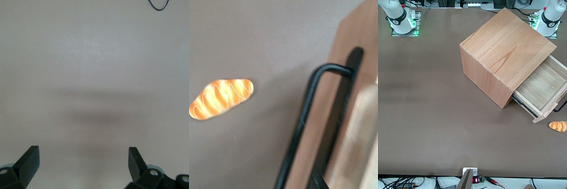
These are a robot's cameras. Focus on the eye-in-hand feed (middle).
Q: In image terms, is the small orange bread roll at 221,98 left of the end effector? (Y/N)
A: Y
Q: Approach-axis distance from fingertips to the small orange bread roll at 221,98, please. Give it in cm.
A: 25.5
